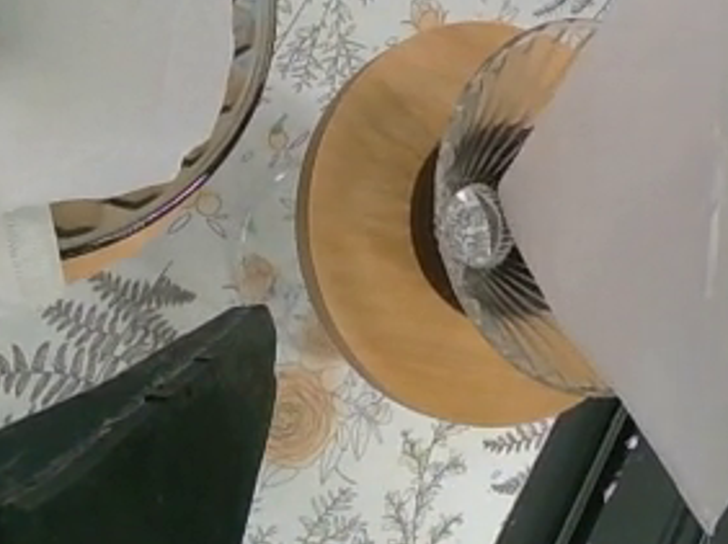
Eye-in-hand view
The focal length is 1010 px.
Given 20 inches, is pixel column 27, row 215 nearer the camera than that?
yes
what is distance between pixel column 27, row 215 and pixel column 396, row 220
4.9 inches
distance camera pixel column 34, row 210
7.0 inches
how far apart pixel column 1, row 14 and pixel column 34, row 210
3.5 inches
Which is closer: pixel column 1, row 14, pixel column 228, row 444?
pixel column 228, row 444
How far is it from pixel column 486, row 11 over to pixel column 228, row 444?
14.4 inches
